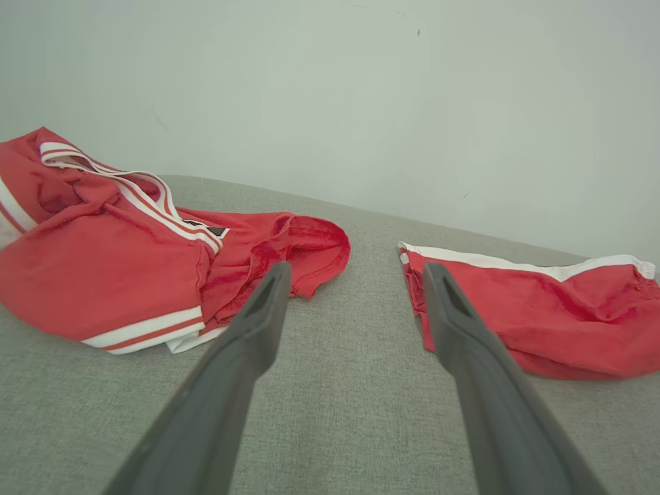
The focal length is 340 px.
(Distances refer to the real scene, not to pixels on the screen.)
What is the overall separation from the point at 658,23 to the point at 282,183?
67.8 cm

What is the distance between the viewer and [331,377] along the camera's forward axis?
8.67 inches

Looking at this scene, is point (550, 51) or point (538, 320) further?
point (550, 51)

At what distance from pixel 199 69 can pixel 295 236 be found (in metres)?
0.394

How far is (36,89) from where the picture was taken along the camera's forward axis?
540mm

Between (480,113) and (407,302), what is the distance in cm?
42.4

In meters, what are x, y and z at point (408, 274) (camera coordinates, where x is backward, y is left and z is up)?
(-0.312, -0.072, -0.025)

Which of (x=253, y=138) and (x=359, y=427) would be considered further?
(x=253, y=138)

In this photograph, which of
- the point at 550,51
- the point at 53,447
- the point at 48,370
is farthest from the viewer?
the point at 550,51

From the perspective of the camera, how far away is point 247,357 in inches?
2.94

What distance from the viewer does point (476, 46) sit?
497 mm

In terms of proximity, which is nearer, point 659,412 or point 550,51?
point 659,412

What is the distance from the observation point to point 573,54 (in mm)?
498

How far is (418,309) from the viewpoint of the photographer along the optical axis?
275 millimetres

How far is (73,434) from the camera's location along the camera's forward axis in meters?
0.175

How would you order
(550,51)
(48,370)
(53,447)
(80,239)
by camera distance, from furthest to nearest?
(550,51), (80,239), (48,370), (53,447)

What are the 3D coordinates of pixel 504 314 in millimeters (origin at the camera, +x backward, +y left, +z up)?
(-261, -139, -54)

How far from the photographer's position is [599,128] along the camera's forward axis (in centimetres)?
55.7

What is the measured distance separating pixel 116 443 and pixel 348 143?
51.2cm

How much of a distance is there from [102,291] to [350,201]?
18.64 inches

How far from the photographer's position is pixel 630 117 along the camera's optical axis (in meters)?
0.545

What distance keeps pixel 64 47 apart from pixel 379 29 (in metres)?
0.482

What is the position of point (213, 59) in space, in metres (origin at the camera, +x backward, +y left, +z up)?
(-0.516, 0.180, 0.290)
